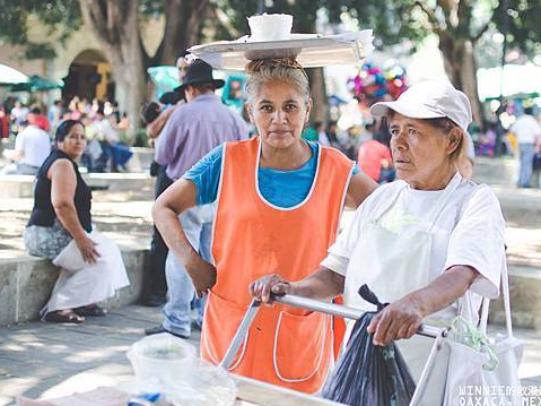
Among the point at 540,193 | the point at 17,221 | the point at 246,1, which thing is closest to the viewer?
the point at 17,221

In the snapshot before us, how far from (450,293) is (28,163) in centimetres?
1567

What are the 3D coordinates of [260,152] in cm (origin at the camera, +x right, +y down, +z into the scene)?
(-4, -18, 383)

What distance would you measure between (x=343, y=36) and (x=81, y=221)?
16.3 ft

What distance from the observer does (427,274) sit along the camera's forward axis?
3108mm

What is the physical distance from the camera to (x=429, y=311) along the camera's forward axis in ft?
9.38

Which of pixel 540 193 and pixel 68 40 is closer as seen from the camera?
pixel 540 193

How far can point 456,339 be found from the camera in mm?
2904

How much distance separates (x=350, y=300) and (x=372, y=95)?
752cm

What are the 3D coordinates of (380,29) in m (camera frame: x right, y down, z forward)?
(3.40, -5.37, 33.25)

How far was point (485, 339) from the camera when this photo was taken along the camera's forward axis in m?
2.92

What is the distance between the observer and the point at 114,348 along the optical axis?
724 cm

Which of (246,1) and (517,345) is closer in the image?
(517,345)

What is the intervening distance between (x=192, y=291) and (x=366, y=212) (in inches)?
164

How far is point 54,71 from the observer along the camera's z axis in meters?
42.2

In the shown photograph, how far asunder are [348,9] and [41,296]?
2345 centimetres

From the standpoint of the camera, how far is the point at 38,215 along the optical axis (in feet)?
26.6

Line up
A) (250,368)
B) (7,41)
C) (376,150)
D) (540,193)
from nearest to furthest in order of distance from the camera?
(250,368), (376,150), (540,193), (7,41)

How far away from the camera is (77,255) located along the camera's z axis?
806 cm

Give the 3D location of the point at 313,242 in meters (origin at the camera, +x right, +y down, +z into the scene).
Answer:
(0.15, 0.14, 3.73)

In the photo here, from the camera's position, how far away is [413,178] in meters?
3.27

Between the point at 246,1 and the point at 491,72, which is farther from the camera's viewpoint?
the point at 491,72

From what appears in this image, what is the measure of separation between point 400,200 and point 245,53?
84 cm
